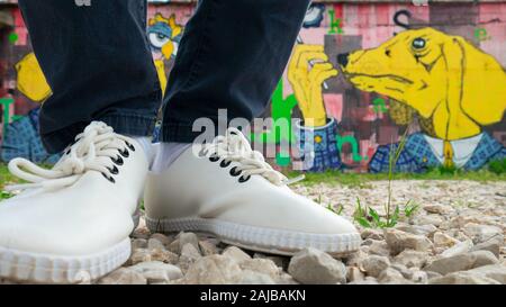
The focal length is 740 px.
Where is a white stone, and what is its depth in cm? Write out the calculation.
Position in the image: (316, 268)
Edge pixels: (290, 263), (345, 273)
Apparent span = √((345 - 290)² + (273 - 263)²) = 56 px
Physical span ≈ 5.9 cm
Depth = focal length × physical span / apparent span = 740 × 5.9 / 56 = 78.0 cm
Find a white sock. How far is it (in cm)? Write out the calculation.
Position in the image: (166, 154)
Edge pixels: (151, 166), (190, 143)
Apparent span = √((190 - 151)² + (166 - 143)²) = 45 px
Physical span ≈ 6.0 cm
Depth = focal length × physical span / apparent span = 740 × 6.0 / 45 = 98.7 cm
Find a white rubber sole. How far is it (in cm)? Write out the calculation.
Position in the image: (261, 235)
Edge pixels: (146, 222), (358, 249)
Apparent span = √((358 - 146)² + (249 - 222)²) = 214 px
Physical span ≈ 24.4 cm
Depth = focal length × physical span / apparent span = 740 × 24.4 / 214 = 84.4 cm
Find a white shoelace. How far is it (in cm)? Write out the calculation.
Position in the image: (74, 160)
Edge pixels: (6, 187), (127, 141)
Apparent span = √((127 - 6)² + (187 - 141)²) = 129 px
Physical span ≈ 15.1 cm
Depth = focal length × physical span / apparent span = 740 × 15.1 / 129 = 86.6 cm
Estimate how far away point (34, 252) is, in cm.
73.5
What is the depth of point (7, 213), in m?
0.78
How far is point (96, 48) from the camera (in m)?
0.88
